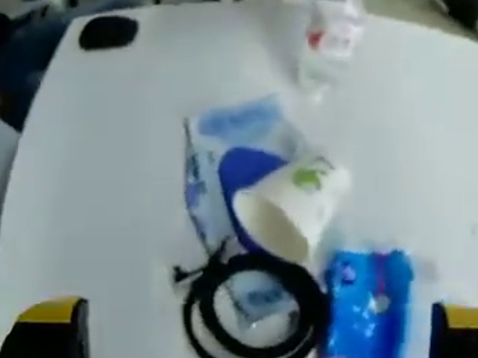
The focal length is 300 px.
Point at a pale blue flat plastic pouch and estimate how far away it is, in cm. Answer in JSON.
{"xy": [227, 149], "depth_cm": 29.6}
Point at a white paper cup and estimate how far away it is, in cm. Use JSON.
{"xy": [291, 205], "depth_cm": 19.6}
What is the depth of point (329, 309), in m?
0.218
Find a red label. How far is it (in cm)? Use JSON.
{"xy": [318, 38], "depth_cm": 29.1}
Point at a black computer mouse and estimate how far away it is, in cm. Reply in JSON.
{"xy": [106, 34], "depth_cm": 36.2}
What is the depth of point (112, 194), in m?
0.264
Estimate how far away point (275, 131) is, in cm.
31.1
